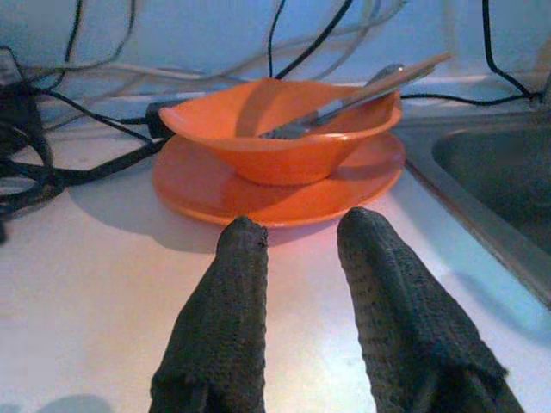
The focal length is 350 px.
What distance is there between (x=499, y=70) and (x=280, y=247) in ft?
1.437

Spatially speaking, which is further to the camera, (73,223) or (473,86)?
(473,86)

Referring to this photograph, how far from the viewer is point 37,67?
0.425m

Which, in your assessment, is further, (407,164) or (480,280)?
(407,164)

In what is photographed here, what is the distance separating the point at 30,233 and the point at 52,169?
7.0 cm

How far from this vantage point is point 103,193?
1.012 feet

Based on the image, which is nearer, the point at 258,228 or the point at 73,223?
the point at 258,228

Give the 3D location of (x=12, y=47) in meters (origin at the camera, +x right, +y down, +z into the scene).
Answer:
(-0.315, -0.191, 0.413)

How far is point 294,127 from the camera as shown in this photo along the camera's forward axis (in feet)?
0.986

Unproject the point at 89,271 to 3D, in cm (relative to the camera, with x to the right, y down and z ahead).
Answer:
(-12.1, 4.1, 22.3)

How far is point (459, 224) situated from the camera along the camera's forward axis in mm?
252

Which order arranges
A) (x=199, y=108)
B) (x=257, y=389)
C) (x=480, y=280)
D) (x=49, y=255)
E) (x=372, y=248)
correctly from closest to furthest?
1. (x=257, y=389)
2. (x=372, y=248)
3. (x=480, y=280)
4. (x=49, y=255)
5. (x=199, y=108)

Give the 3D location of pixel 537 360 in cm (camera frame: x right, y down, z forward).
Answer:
(11.9, 7.0, 15.8)

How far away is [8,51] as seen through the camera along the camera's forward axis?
1.252 feet

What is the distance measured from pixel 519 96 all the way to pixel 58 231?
576 millimetres

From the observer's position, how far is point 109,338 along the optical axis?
0.586ft

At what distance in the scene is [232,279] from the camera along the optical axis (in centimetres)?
7.0

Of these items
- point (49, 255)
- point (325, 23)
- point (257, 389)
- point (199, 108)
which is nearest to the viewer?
point (257, 389)

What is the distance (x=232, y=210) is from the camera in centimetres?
25.9

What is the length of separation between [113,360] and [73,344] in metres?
0.026

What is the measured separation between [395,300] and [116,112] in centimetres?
47.1

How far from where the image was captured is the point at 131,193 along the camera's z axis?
305mm

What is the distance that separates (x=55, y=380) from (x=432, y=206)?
0.866ft
